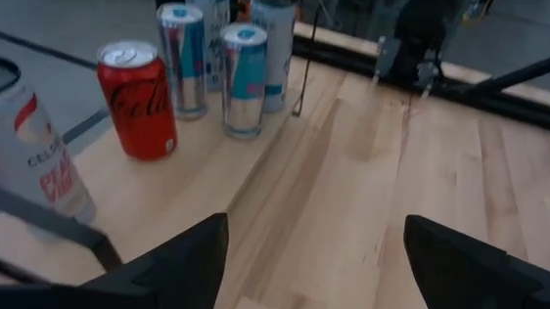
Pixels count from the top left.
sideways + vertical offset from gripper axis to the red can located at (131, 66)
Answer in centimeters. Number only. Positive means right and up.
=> (-16.7, 5.2)
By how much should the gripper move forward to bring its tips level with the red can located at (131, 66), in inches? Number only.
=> 8.7
